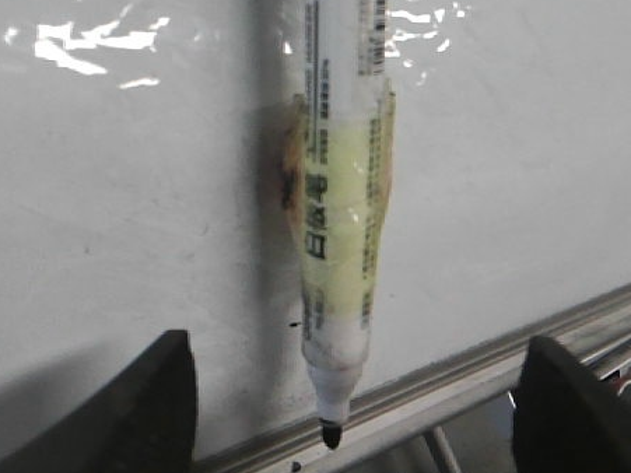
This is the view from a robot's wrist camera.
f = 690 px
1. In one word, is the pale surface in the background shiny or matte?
Shiny
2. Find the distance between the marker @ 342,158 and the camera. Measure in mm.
127 millimetres
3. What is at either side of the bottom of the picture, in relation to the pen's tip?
A dark, blurry gripper finger is on each side of the tip.
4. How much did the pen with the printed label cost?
The photo can't tell.
